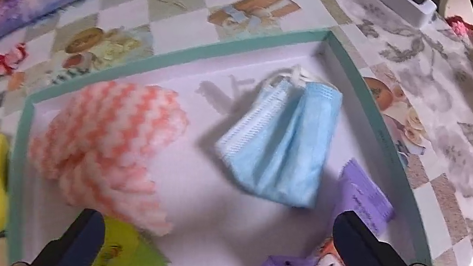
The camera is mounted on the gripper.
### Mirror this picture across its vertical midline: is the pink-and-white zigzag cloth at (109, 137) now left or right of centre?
right

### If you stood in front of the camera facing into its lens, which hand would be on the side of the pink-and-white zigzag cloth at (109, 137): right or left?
right

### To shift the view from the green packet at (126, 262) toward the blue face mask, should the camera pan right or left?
right

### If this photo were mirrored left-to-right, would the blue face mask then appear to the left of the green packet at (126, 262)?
yes

